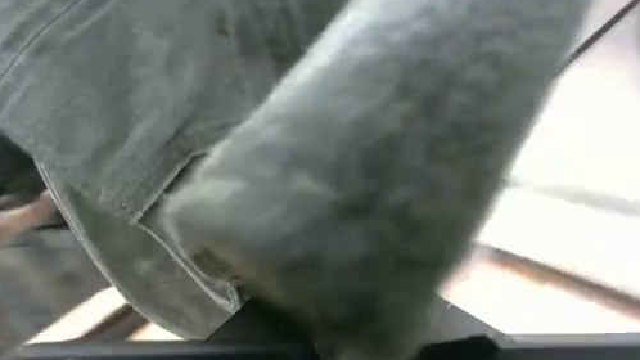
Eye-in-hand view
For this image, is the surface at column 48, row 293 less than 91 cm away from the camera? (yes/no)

no

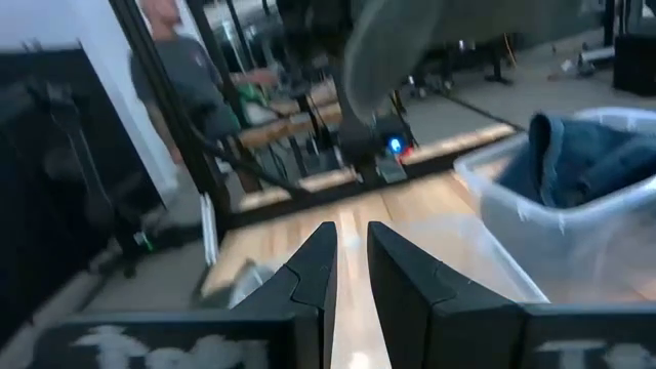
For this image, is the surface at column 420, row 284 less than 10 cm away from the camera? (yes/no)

yes

